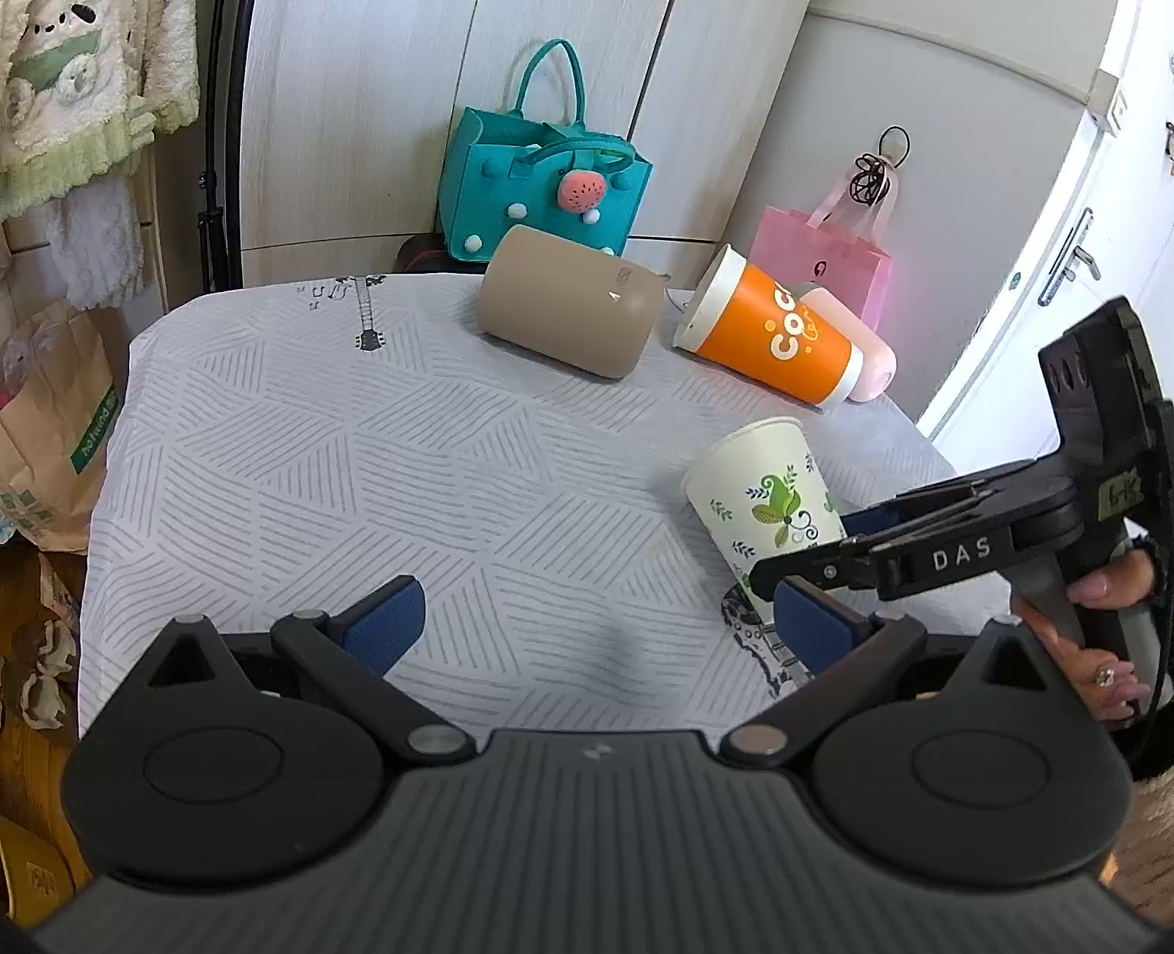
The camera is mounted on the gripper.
> If the pink gift bag near (x=797, y=246) is the target, which direction of camera turn would worsen the aim, left or right?
Left.
> If you kept only the pixel columns with index above width / 2, would the pink gift bag near (x=797, y=246) still be visible?
Yes.
> After a 180-degree roll of the camera about its lens axis, is the white paper cup near (x=760, y=494) pictured to the left or right of the brown cup near (x=572, y=303)?
Left.
